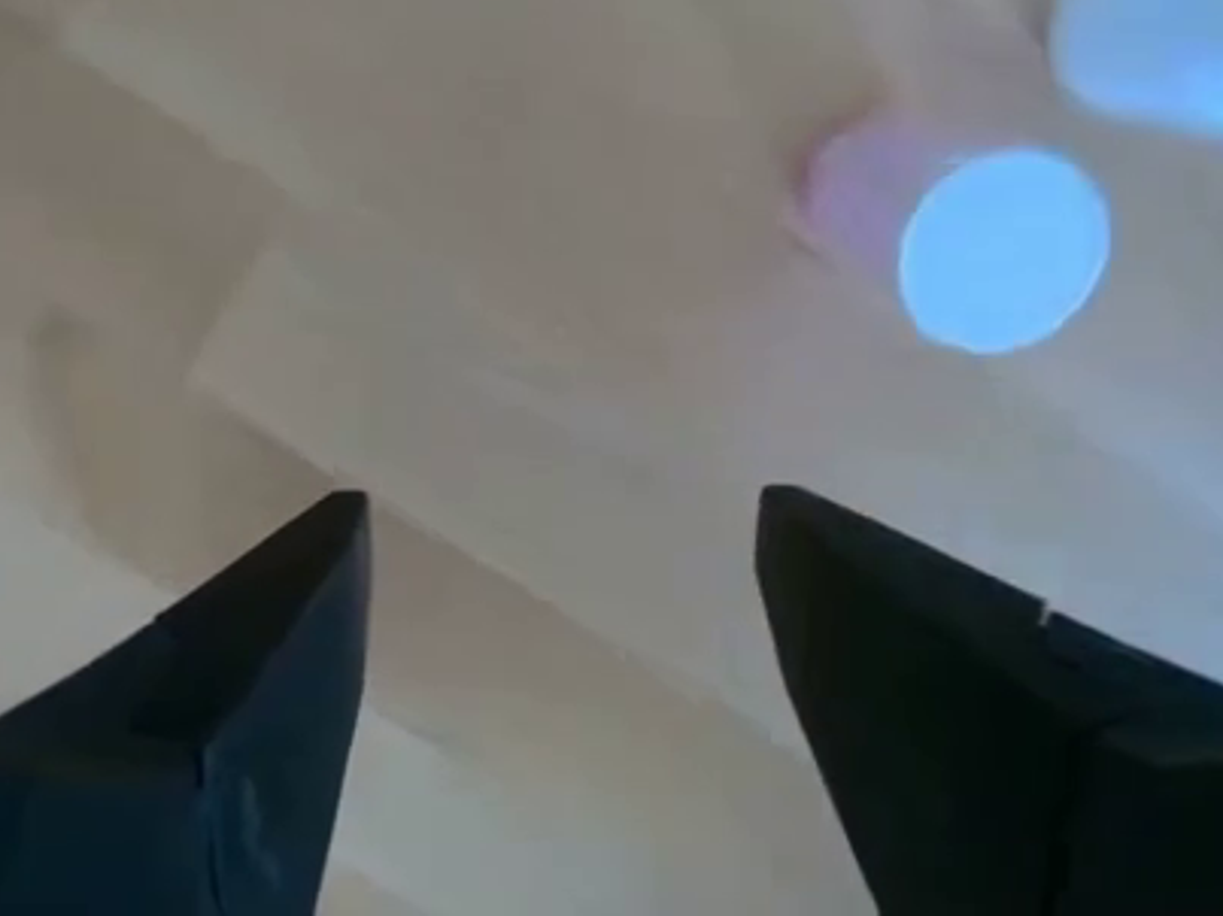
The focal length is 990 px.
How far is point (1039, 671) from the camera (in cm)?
6.5
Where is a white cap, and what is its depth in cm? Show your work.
Position in the image: (1002, 250)
Opposite edges: (896, 292), (1021, 143)
Apparent size = sqrt((1021 - 896)^2 + (292 - 143)^2) = 194 px
Physical size: about 2.6 cm
Distance = focal length * physical size / apparent size = 990 * 2.6 / 194 = 13.3 cm
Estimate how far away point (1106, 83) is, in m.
0.163
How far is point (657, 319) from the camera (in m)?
0.199
